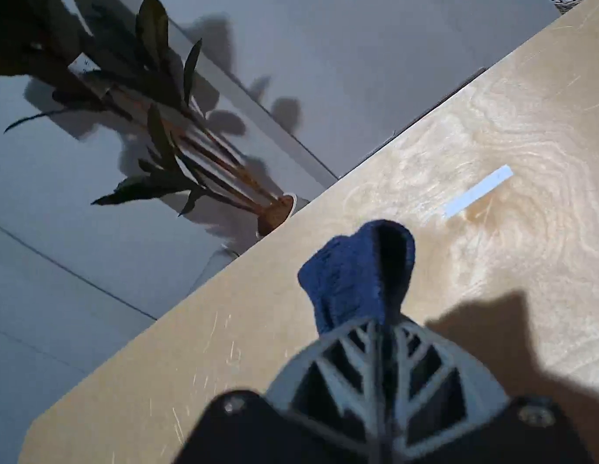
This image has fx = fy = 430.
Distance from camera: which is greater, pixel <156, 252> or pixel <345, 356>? Looks like pixel <156, 252>.
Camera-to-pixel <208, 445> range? It's about 0.2 ft away.
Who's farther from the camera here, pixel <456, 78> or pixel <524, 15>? Pixel <456, 78> is deeper.
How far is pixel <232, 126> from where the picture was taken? 5.2 ft, roughly.
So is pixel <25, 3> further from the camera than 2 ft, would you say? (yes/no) yes
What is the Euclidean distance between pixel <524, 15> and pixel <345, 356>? 5.5 ft
